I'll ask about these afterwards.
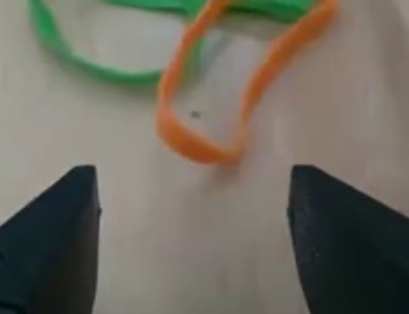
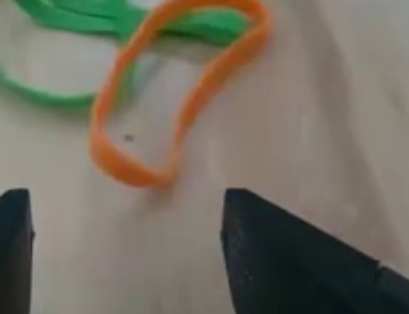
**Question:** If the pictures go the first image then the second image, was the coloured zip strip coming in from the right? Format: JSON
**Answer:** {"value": "yes"}

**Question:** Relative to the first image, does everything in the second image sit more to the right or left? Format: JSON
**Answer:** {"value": "left"}

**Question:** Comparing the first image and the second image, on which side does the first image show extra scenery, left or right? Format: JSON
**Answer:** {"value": "left"}

